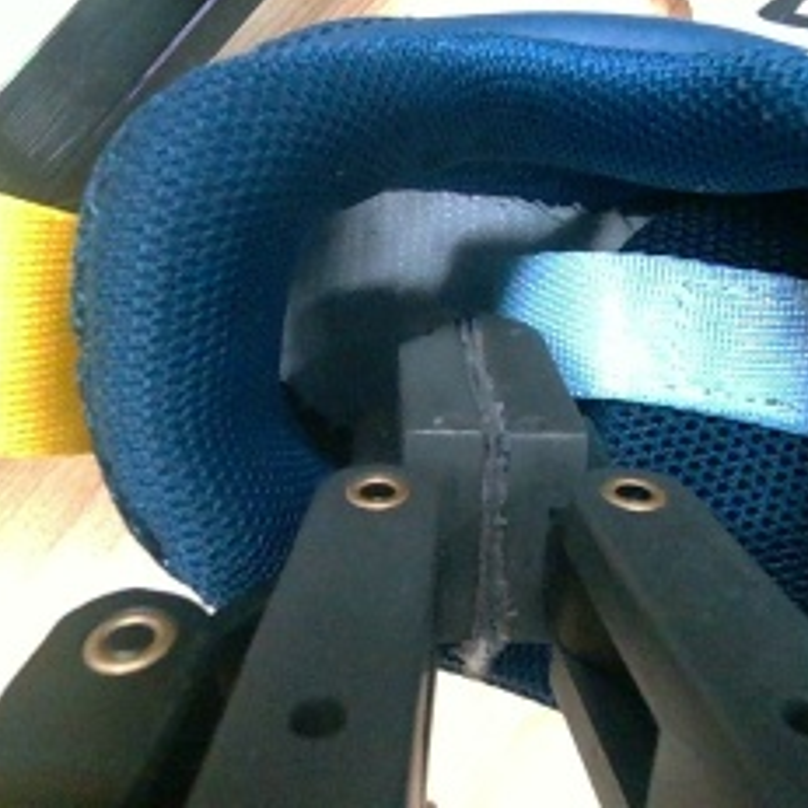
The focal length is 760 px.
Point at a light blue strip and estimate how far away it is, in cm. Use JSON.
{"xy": [764, 348], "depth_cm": 12.3}
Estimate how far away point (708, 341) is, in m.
0.12
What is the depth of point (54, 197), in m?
0.17
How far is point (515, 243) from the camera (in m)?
0.14
